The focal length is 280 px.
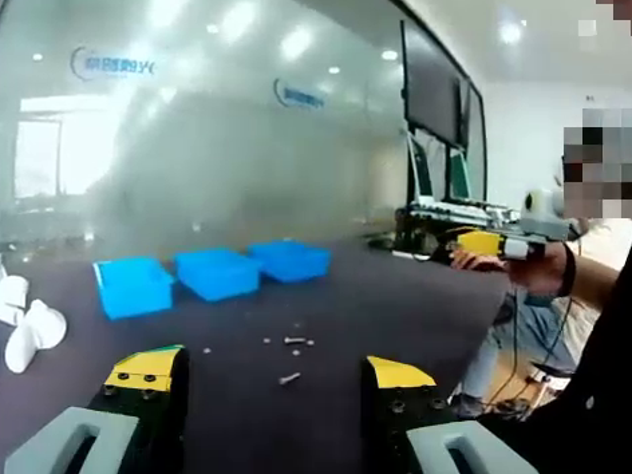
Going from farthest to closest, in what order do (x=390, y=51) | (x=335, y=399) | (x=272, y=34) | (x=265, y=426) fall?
(x=390, y=51)
(x=272, y=34)
(x=335, y=399)
(x=265, y=426)

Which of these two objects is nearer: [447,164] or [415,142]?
[415,142]

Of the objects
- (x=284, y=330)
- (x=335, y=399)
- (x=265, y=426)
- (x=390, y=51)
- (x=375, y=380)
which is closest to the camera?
(x=375, y=380)

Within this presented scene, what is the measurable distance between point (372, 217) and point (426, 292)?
0.837 metres

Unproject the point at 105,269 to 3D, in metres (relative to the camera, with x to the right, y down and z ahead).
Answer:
(-0.389, 0.063, 0.421)

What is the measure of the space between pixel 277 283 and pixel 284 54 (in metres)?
0.793

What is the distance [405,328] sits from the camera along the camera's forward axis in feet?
1.265

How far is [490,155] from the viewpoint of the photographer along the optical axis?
10.712 feet

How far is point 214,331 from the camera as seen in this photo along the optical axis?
347mm

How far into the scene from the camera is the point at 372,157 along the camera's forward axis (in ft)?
4.223

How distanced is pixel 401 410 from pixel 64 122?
0.783 metres

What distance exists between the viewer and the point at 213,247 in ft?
2.602

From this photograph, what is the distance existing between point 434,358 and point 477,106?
12.354ft

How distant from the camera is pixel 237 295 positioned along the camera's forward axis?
1.579ft

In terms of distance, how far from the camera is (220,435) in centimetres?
17.5

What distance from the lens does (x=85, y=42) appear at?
1.331 ft

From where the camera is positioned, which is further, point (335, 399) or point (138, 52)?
point (138, 52)

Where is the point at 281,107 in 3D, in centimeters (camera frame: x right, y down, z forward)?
(-10.6, -43.6, 88.7)

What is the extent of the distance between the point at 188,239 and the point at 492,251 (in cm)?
71.4

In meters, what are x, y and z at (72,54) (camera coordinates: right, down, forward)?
(-0.582, -0.465, 0.394)

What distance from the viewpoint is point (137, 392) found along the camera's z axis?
67mm

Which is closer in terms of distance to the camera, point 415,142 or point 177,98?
point 177,98

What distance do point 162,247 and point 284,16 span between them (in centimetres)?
91.5
